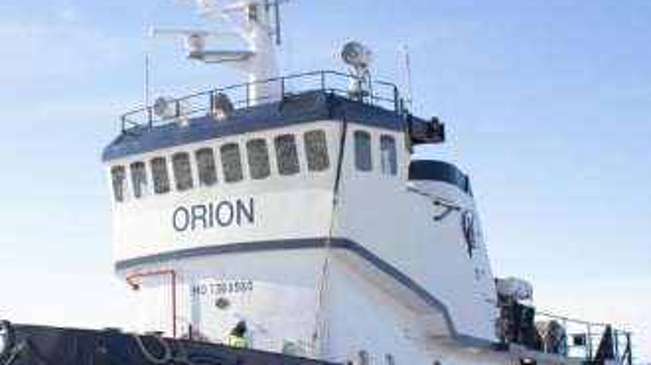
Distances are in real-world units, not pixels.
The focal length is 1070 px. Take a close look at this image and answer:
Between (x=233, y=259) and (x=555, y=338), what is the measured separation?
6576 mm

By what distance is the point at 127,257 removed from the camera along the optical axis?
1228 cm

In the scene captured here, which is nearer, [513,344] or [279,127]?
[279,127]

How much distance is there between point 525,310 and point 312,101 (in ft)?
17.3

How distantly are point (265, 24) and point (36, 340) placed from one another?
5.73 m

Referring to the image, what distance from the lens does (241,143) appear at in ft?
37.9

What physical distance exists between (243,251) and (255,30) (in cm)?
308

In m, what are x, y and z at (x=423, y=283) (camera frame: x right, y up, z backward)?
(1.09, -1.13, -11.98)

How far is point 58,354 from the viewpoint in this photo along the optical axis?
345 inches

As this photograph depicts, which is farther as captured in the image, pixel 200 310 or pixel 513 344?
pixel 513 344

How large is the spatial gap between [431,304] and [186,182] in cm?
306

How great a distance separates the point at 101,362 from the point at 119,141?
4284 millimetres

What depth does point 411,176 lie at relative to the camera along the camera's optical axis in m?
13.6

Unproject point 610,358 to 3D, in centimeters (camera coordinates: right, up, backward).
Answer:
(464, -286, -1741)

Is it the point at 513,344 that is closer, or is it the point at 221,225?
the point at 221,225

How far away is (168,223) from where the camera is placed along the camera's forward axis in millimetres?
11994

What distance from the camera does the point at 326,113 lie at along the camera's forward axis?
11139 millimetres

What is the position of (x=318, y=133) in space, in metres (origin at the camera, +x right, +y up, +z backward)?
(-0.07, 0.51, -11.22)

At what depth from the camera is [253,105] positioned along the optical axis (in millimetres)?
12271

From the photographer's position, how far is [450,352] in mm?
12622

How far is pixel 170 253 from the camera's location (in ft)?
38.9
